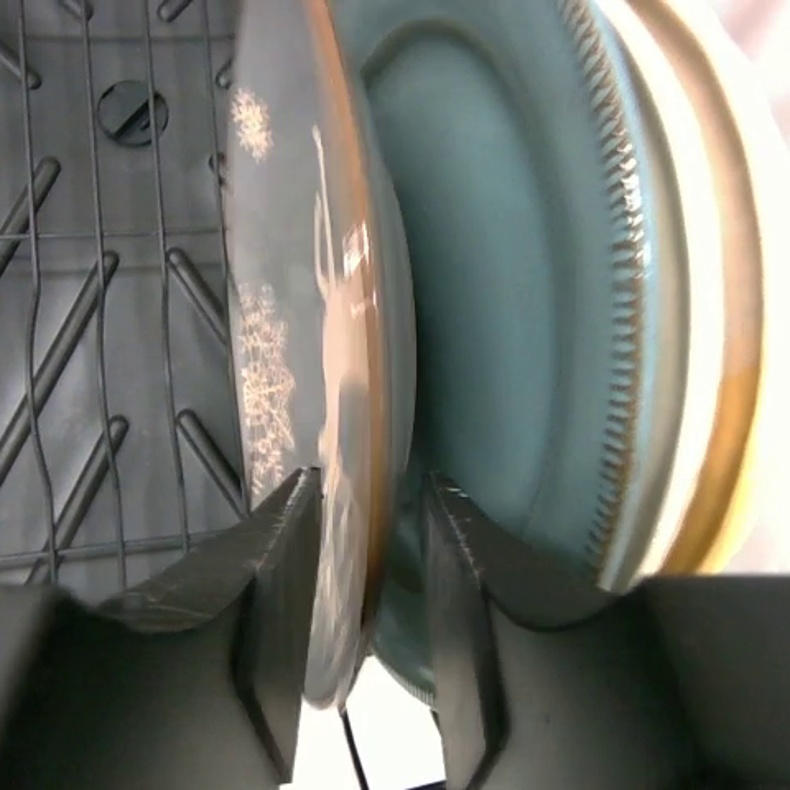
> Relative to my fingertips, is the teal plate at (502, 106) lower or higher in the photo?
Higher
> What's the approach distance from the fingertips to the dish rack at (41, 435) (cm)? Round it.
9 cm
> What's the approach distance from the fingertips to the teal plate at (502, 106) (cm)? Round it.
5 cm
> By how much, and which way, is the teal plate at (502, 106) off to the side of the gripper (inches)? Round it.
Right 1 in
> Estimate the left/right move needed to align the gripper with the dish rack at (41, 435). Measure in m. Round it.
Left 0.15 m
